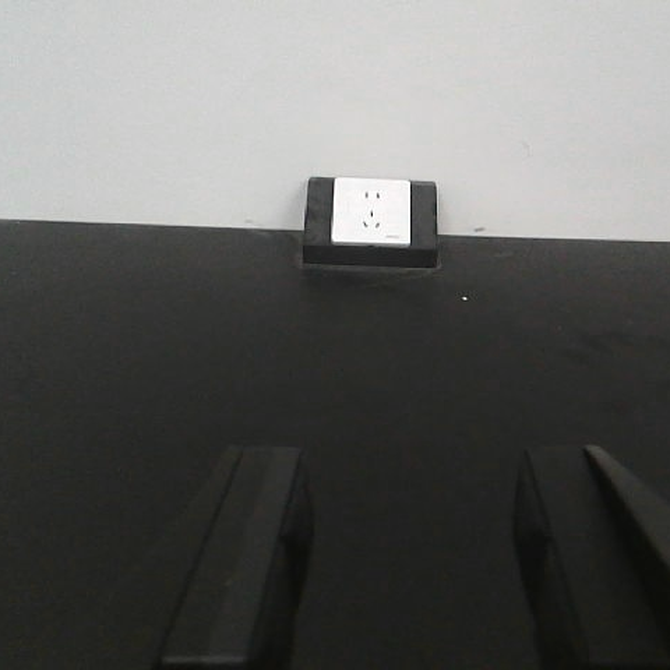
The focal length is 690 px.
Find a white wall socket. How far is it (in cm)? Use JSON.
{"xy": [371, 208], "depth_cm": 76.7}
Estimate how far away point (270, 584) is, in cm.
8.6
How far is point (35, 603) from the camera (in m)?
0.39
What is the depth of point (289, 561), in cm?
9.8
